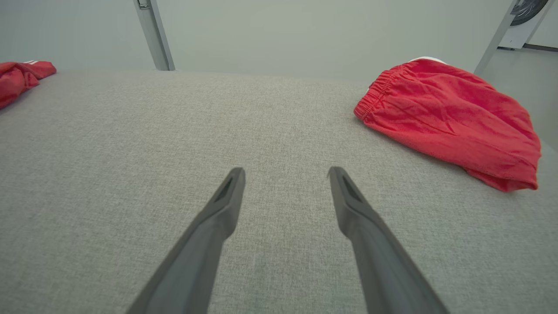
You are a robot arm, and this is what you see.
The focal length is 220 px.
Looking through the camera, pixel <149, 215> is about 6.3 inches away.
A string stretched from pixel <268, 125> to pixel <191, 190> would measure 4.3 inches.
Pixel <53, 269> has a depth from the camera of 5.4 inches.
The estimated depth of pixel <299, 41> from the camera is 23.5 inches.
